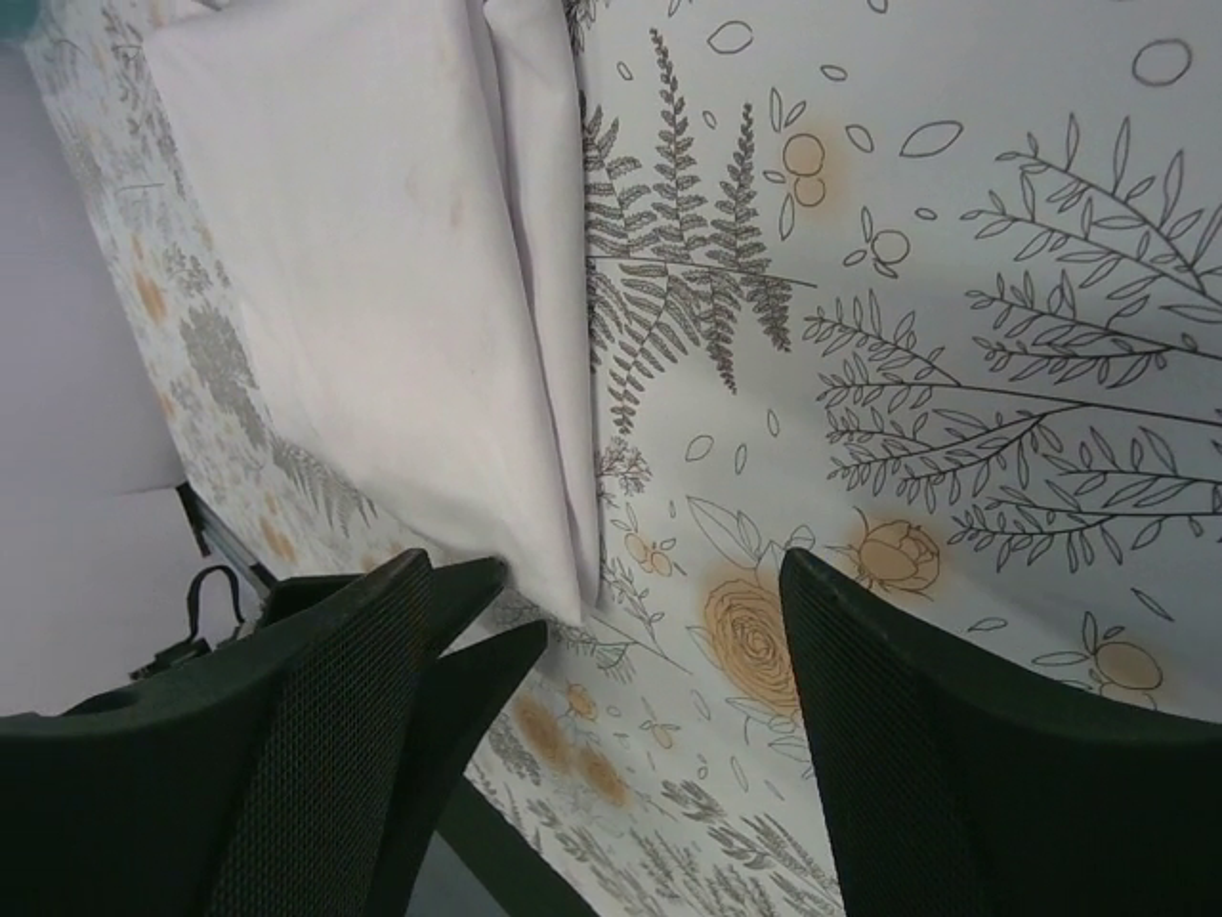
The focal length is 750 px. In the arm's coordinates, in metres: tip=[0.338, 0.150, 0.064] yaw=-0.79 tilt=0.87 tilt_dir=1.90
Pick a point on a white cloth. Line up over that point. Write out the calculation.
White cloth: pixel (379, 151)
Where the gripper would land: (761, 473)
Offset right in the picture ≈ -0.132 m
Offset up in the picture ≈ 0.062 m
Picture right, in the arm's axes = (cos(yaw), sin(yaw)) = (cos(-0.79), sin(-0.79)) = (0.704, -0.710)
Picture up, in the arm's axes = (-sin(yaw), cos(yaw)) = (0.710, 0.704)
Move = offset right · picture right + offset up · picture up = -0.132 · (0.704, -0.710) + 0.062 · (0.710, 0.704) = (-0.049, 0.137) m
Target = tip + move = (0.338, 0.150) + (-0.049, 0.137) = (0.289, 0.287) m
Length of the move = √((-0.049)² + 0.137²) = 0.145 m
Lined up before the move (within 0.02 m)? 0.145 ≥ 0.02, so no
